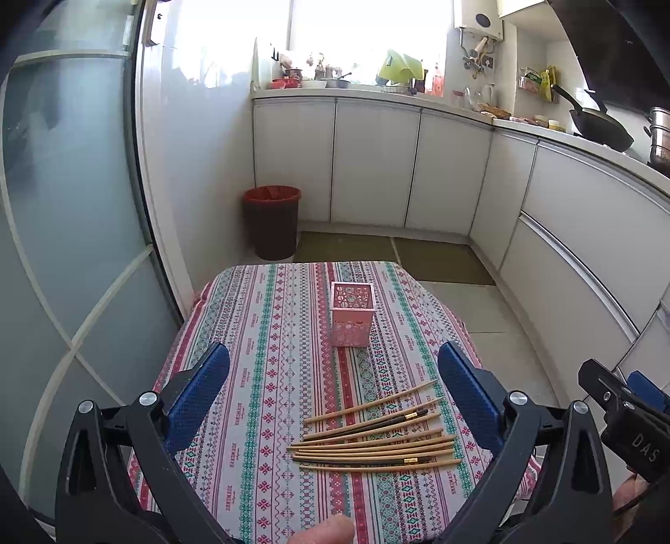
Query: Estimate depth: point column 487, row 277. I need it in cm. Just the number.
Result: 115.4
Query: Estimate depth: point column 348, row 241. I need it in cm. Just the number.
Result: 135.8
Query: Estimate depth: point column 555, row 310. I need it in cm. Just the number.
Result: 64.3
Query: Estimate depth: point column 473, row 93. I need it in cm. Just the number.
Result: 115.4
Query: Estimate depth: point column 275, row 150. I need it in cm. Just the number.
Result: 114.2
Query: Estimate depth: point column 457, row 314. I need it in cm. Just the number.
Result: 94.2
